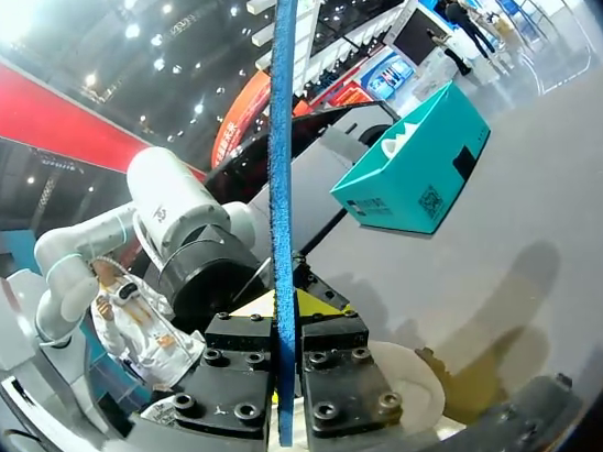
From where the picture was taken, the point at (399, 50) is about 519.7 centimetres away.
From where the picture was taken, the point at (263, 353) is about 7.4 centimetres away.
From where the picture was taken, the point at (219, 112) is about 589.2 centimetres away.
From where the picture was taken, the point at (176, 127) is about 527.5 centimetres away.
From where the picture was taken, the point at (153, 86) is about 378.7 centimetres away.
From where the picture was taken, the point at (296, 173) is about 260.5 centimetres away.
